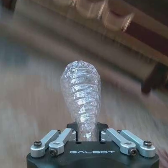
Distance from point 45,44 to point 120,9, in feet? Tell me briefly.
Answer: 2.6 ft
Distance from point 68,32 to point 89,21, in feet? Tell me briefly.
Answer: 3.8 ft
Distance from point 144,57 to point 48,40, in feet? Tell me briefly.
Answer: 3.3 ft
Give the depth of point 45,44 relative to the camera. In feet, please. Answer in a sentence.
Answer: The camera is 4.2 ft from point 45,44.
depth of point 144,57
In feet, please. Answer in a sentence.
Answer: I'd estimate 5.8 ft.
camera to point 83,42 longer than camera to point 120,9? Return a boolean.
Answer: True
Camera-wise, point 68,32 or point 89,21, which is closer? Tell me briefly.
Answer: point 89,21
